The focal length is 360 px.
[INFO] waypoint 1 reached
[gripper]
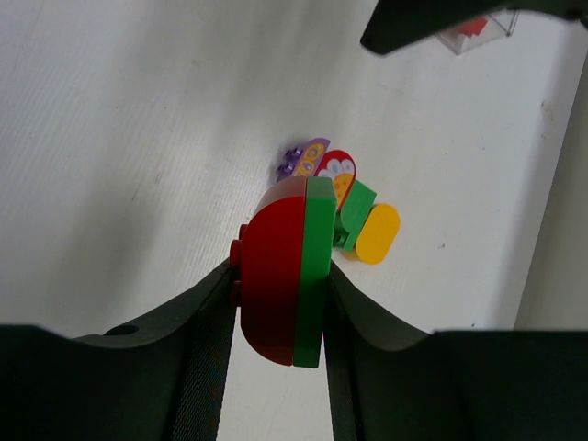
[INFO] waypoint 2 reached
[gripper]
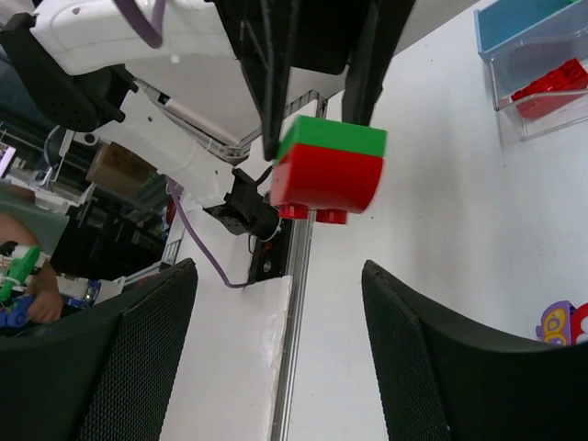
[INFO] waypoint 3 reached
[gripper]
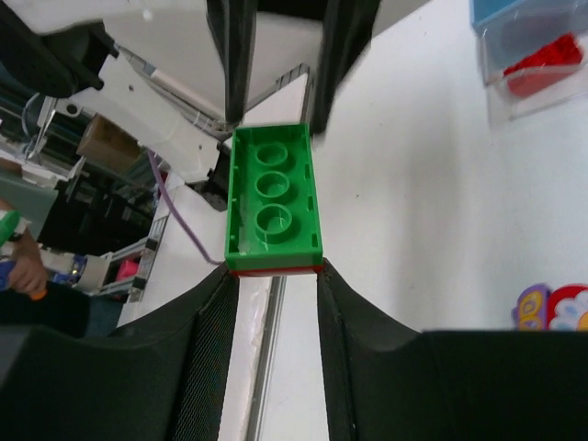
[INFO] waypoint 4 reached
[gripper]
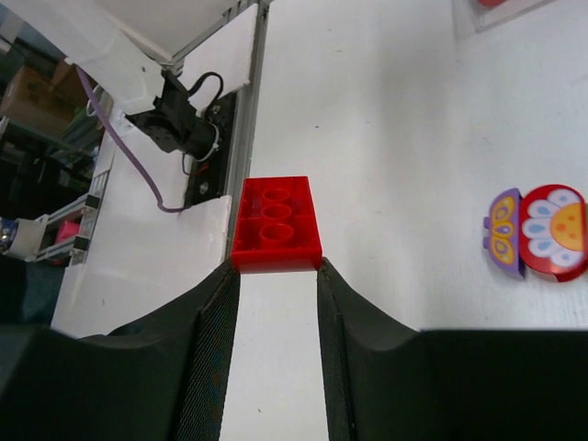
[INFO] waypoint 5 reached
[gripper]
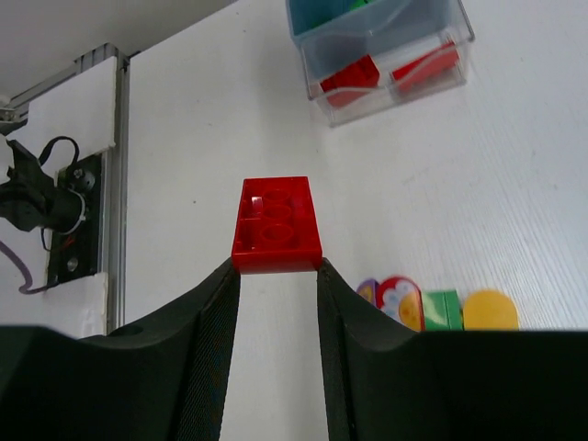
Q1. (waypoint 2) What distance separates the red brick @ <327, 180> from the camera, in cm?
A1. The depth of the red brick @ <327, 180> is 12.2 cm.

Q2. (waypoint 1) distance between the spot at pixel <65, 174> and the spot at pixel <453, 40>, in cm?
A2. A straight line from the spot at pixel <65, 174> to the spot at pixel <453, 40> would be 43.0 cm long.

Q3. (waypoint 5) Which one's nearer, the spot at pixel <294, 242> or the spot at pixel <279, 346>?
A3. For the spot at pixel <294, 242> versus the spot at pixel <279, 346>, closer to the camera is the spot at pixel <294, 242>.

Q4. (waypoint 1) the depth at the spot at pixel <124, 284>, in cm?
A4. The spot at pixel <124, 284> has a depth from the camera of 28.7 cm.

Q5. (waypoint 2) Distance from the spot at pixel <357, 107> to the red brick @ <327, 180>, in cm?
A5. Between the red brick @ <327, 180> and the spot at pixel <357, 107>, the distance is 5.6 cm.

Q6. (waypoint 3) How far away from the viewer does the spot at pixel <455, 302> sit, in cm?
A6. In camera coordinates, the spot at pixel <455, 302> has a depth of 34.5 cm.

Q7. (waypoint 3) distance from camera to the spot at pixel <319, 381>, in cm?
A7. The distance between the lens and the spot at pixel <319, 381> is 42.2 cm.

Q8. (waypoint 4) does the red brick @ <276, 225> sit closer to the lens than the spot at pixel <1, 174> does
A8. yes

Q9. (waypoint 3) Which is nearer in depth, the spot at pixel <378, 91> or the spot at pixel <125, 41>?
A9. Of the two, the spot at pixel <378, 91> and the spot at pixel <125, 41>, the one nearest the camera is the spot at pixel <378, 91>.

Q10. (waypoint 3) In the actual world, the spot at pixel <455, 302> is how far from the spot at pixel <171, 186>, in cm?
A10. A straight line from the spot at pixel <455, 302> to the spot at pixel <171, 186> would be 92.4 cm long.

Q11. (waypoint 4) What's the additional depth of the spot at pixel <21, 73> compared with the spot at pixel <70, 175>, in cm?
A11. With the spot at pixel <70, 175> set to zero depth, the spot at pixel <21, 73> sits at 128.4 cm.

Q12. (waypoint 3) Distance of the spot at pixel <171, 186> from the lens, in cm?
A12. The camera is separated from the spot at pixel <171, 186> by 108.1 cm.

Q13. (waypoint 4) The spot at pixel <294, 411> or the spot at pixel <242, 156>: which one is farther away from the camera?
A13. Of the spot at pixel <294, 411> and the spot at pixel <242, 156>, the more distant from the viewpoint is the spot at pixel <242, 156>.

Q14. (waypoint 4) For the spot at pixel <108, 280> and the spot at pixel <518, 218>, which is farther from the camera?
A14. Of the spot at pixel <108, 280> and the spot at pixel <518, 218>, the one sitting further away is the spot at pixel <108, 280>.

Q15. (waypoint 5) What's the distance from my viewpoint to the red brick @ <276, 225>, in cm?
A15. Relative to the camera, the red brick @ <276, 225> sits at a depth of 14.1 cm.

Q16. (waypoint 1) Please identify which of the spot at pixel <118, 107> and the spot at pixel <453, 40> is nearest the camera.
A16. Of the spot at pixel <118, 107> and the spot at pixel <453, 40>, nearest the camera position is the spot at pixel <118, 107>.

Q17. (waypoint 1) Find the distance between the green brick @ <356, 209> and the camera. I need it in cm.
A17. The distance from the camera to the green brick @ <356, 209> comes out to 33.8 cm.

